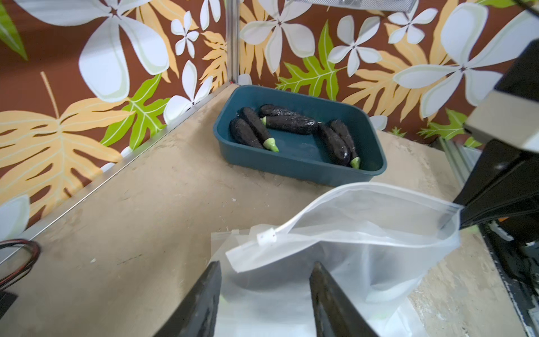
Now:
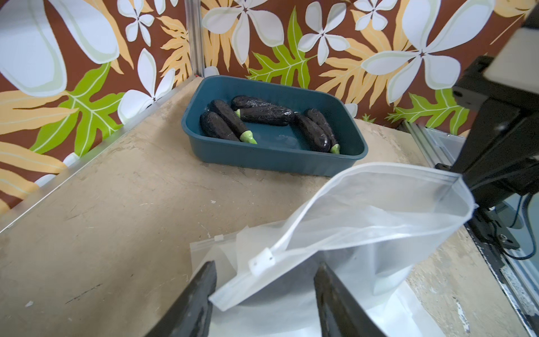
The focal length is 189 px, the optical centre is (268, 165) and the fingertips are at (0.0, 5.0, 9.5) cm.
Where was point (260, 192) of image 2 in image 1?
[276, 196]
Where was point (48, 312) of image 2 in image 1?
[105, 269]
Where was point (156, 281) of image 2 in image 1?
[182, 260]
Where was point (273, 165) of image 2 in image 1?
[290, 172]
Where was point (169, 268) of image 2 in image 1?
[193, 251]
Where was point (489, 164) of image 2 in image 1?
[490, 200]
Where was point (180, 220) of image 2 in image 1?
[205, 212]
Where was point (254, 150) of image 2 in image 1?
[274, 158]
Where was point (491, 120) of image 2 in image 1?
[491, 159]
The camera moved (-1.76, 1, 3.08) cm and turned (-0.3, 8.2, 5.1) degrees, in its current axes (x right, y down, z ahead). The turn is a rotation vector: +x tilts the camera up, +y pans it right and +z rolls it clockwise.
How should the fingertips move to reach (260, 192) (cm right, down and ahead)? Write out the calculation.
Same point in image 1: (276, 196)
Lens distortion: small
Corrected for the turn = (276, 196) rotated by (0.3, -8.2, -5.1) degrees = (252, 195)
Shift in x = 252 − 260 = -8 px, too small to triangulate
Depth by eye ≈ 34.1 cm
Right of the camera ≈ -1.4 cm
Down from the camera ≈ 4.6 cm
From the fingertips = (right, down, depth) − fingertips = (-1.4, 4.6, 34.1) − (0.0, 5.0, 9.5) = (-1.4, -0.4, 24.6) cm
Would closing now pinch that exact spot? no
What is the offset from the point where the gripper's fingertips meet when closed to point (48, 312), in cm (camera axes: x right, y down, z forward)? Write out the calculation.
Same point in image 1: (105, 269)
Lens distortion: small
Corrected for the turn = (105, 269) rotated by (0.3, -8.2, -5.1) degrees = (64, 300)
Shift in x = 64 − 48 = 16 px
Pixels from centre = 64 − 268 = -204 px
Depth = (focal length × move right − pixels from centre × move ahead) / shift = (189 × (-1.76) − (-204) × 3.08) / 16 = (-332.64 − (-628.32)) / 16 = 295.68 / 16 = 18.5 cm
Right of the camera ≈ -21.5 cm
Down from the camera ≈ 13.6 cm
From the fingertips = (right, down, depth) − fingertips = (-21.5, 13.6, 18.5) − (0.0, 5.0, 9.5) = (-21.5, 8.6, 9.0) cm
Would closing now pinch that exact spot? no
